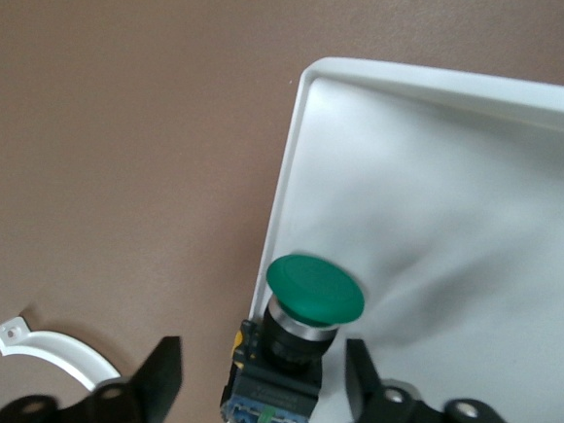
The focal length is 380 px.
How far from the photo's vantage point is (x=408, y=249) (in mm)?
145

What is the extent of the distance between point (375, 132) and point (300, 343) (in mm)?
83

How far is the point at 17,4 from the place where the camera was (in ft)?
0.857

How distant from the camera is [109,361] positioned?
322 millimetres

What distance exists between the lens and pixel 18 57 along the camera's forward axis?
27.2cm

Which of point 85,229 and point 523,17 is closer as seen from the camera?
point 523,17

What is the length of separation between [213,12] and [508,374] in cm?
23.7

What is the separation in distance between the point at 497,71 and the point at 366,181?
10.6 centimetres

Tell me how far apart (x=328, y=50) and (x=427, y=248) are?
0.127 meters

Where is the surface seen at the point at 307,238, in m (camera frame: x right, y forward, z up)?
(0.011, 0.157, -0.011)

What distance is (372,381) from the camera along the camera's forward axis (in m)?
0.118

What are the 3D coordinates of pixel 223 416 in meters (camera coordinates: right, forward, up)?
(-0.024, 0.155, -0.085)

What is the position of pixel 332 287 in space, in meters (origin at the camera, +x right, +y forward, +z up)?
(0.019, 0.143, -0.029)

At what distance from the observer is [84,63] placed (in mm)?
258

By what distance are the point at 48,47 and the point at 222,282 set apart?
0.203 metres

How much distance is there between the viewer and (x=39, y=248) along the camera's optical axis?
31.5 cm

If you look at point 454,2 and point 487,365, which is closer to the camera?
point 487,365

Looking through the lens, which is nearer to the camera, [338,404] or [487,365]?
[487,365]

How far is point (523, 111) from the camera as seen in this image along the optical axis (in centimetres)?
10.8

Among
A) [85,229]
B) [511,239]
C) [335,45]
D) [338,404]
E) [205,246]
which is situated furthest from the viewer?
[85,229]

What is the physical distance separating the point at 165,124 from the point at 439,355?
0.684ft

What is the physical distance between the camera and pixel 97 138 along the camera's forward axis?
270 mm

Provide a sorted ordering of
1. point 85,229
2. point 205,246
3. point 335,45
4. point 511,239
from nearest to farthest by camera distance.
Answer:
point 511,239, point 335,45, point 205,246, point 85,229
